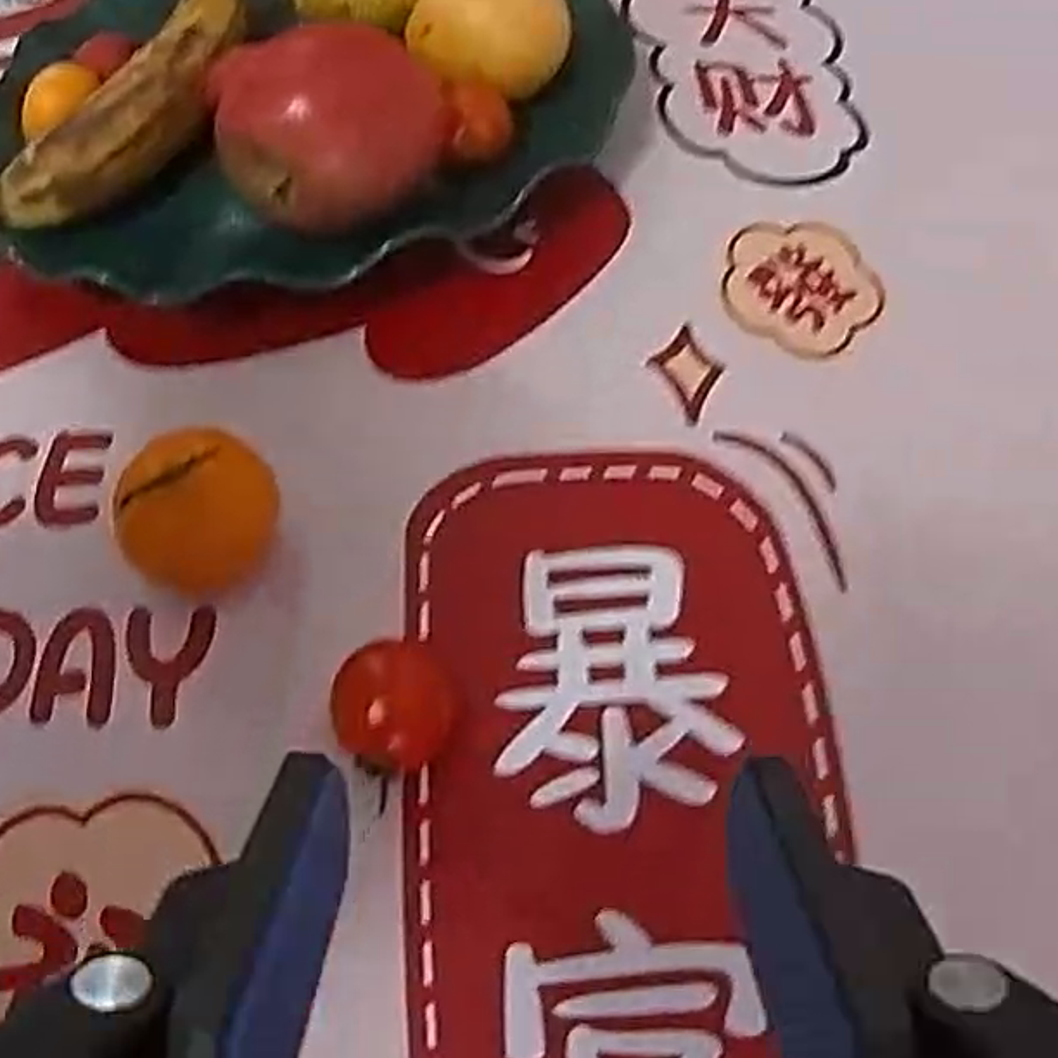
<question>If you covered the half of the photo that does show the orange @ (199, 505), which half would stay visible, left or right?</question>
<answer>right</answer>
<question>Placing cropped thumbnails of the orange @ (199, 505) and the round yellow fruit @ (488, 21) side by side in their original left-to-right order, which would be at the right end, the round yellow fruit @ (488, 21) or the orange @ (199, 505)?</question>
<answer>the round yellow fruit</answer>
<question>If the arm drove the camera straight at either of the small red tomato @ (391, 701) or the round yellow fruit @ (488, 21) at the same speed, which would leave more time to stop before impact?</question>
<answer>the round yellow fruit</answer>
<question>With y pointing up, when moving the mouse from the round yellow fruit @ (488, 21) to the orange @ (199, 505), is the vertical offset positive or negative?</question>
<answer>negative</answer>
